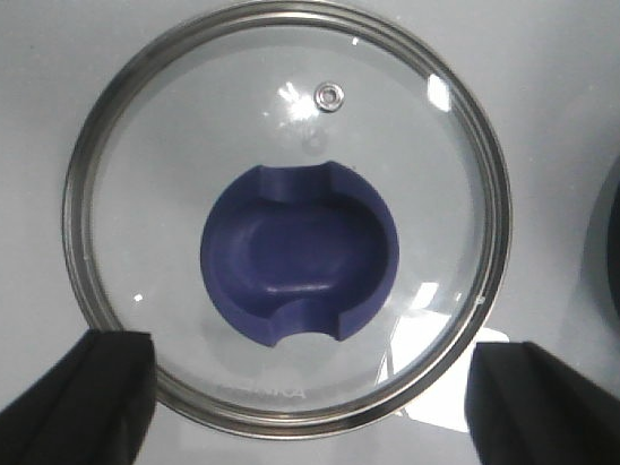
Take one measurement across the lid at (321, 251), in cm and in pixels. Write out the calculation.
Actual size ≈ 17.7 cm
Edges: (137, 55), (437, 375)
Size in pixels = √((437 - 137)² + (375 - 55)²) = 439 px
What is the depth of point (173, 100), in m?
0.215
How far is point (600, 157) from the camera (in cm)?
23.1
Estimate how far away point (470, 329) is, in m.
0.238
